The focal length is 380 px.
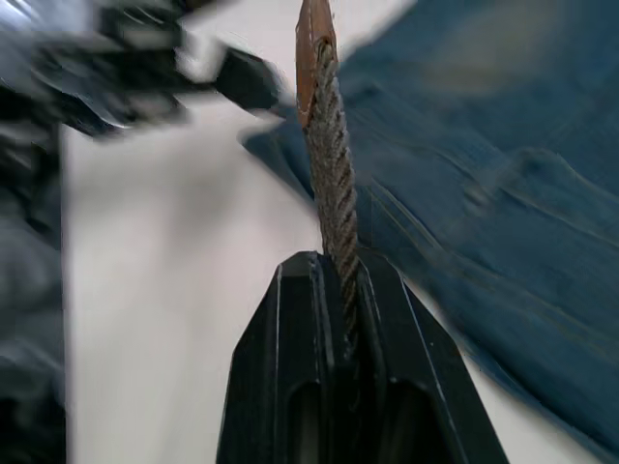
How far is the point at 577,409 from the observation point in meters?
0.164

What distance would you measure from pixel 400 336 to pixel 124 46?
0.633ft

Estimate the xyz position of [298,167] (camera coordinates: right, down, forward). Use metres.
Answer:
(-0.008, -0.047, 0.294)

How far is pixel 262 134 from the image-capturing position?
0.336 metres

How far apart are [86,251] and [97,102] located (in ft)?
0.735

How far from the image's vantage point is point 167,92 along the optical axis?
0.670 feet

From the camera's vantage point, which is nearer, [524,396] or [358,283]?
[358,283]

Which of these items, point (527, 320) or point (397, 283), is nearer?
point (397, 283)

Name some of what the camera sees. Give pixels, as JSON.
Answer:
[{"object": "belt", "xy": [331, 163]}]

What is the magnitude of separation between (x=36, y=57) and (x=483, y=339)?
10.02 inches

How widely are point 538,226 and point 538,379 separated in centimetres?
8.8

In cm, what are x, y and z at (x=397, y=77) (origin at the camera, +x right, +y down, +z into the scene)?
(8.2, -13.9, 34.8)

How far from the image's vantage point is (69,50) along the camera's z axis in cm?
17.5

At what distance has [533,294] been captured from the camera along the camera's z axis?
19.7cm

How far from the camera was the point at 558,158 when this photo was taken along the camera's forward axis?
0.796ft

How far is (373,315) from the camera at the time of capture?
0.063m

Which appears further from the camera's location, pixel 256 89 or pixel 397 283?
pixel 256 89

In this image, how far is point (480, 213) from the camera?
0.775 feet
